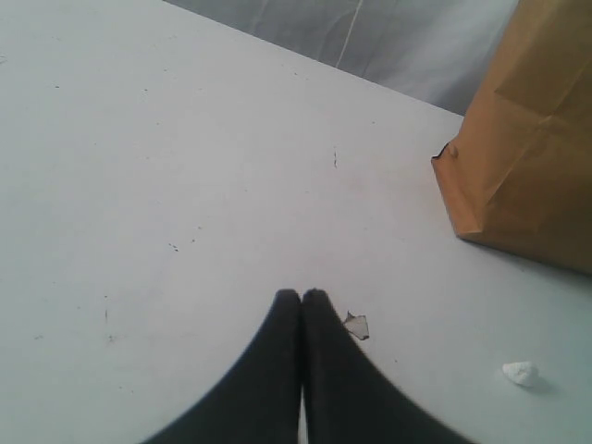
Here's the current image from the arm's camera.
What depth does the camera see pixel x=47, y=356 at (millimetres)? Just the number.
231
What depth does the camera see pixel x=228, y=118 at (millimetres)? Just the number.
468
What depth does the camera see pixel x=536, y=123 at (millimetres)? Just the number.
374
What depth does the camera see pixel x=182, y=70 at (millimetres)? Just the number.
509
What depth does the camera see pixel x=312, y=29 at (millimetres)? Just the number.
713
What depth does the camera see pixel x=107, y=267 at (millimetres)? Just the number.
285
